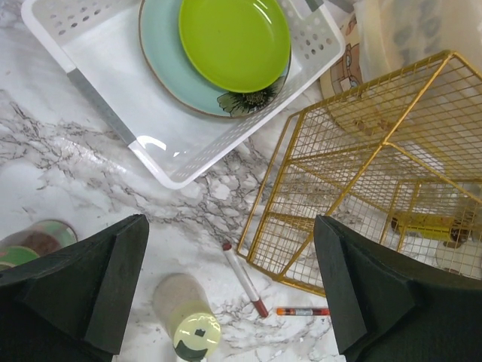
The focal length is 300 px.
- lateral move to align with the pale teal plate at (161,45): left 91 millimeters
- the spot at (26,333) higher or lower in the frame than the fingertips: lower
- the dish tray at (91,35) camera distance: 338 millimeters
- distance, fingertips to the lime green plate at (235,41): 314 millimeters
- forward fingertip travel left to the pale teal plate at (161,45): 270 millimeters
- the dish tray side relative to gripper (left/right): left
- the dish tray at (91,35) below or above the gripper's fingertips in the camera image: above
